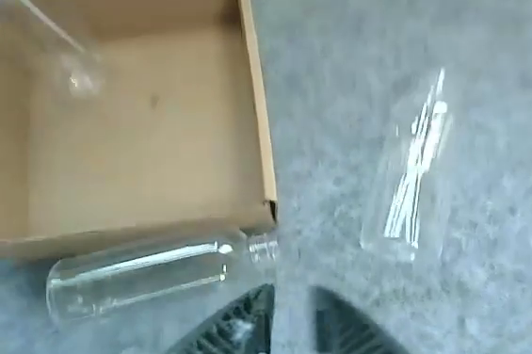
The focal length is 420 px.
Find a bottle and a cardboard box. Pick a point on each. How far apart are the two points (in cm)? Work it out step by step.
Bottle: at (90, 284), depth ≈ 20.5 cm
Cardboard box: at (166, 152), depth ≈ 25.4 cm
Offset across the image ≈ 7.4 cm
Depth offset = 25.4 − 20.5 = 4.9 cm
Distance = √(offset across the image² + depth offset²) = √(7.4² + 4.9²) = 8.9 cm
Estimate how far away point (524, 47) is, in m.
0.276
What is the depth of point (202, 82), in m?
0.267
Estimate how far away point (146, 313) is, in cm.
22.9
